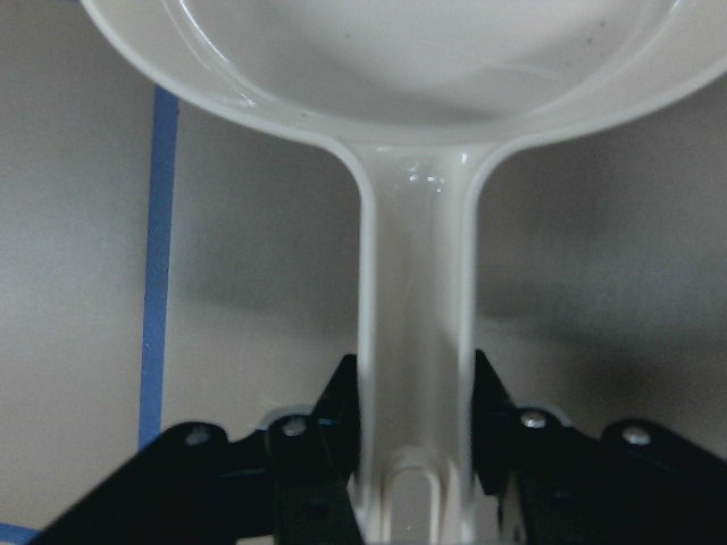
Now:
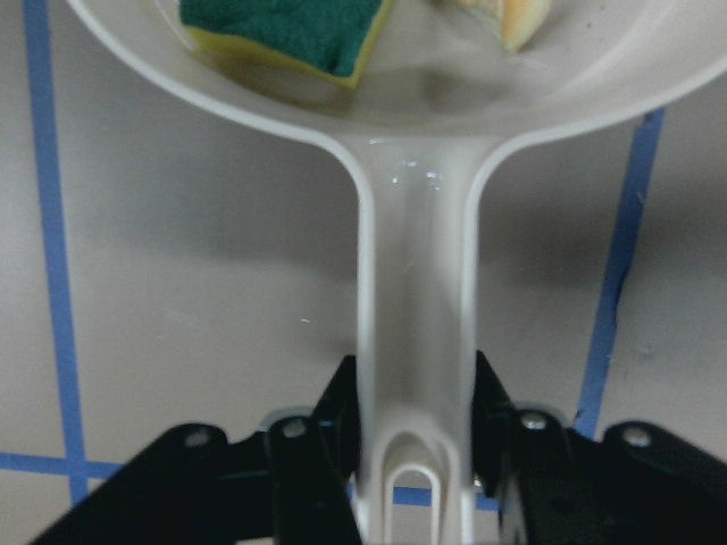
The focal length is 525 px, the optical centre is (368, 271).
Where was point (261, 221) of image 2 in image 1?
hidden
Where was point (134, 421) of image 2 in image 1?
hidden
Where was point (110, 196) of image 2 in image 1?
[217, 275]
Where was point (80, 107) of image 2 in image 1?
[197, 185]
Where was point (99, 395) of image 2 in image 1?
hidden
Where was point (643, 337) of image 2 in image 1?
out of view
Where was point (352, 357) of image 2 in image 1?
on the gripper
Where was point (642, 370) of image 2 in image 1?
out of view
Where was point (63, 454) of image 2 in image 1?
out of view
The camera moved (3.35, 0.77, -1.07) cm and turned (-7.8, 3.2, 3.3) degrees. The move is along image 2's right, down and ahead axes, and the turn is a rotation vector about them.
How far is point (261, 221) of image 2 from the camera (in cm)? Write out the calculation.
Match in image 1: hidden, so can't triangulate
Depth by eye ≈ 21.6 cm
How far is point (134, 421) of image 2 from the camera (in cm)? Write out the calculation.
Match in image 1: hidden, so can't triangulate
Depth by eye ≈ 23.4 cm
